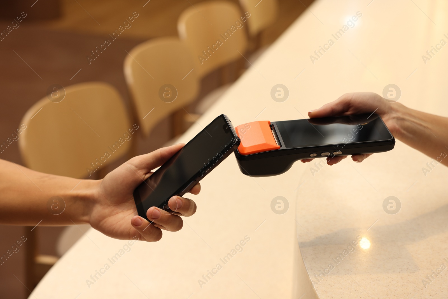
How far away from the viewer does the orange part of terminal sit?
about 0.737 m
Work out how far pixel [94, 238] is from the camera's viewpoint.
about 0.850 m
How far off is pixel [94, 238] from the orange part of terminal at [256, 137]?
about 0.301 m
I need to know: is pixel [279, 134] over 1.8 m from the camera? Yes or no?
no
